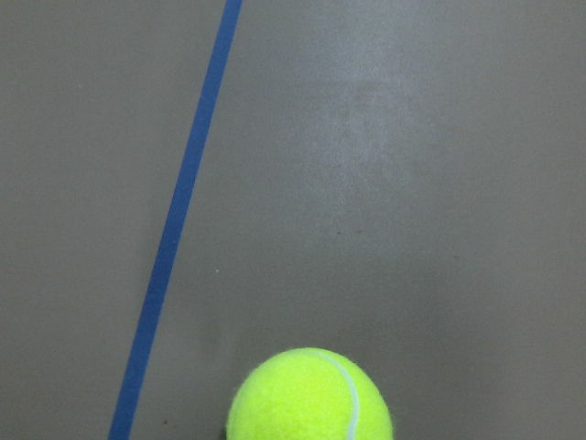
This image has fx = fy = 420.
1. Does the gap between the lens and the spot at <44, 25> exceed 600 mm? Return a boolean.
False
2. I'm trying to figure out if the spot at <352, 21> or the spot at <336, 297> is closer to the camera. Which?
The spot at <336, 297> is nearer the lens.
3. What's the camera depth reading for the spot at <276, 118>, in millimeters?
The depth is 252 mm.
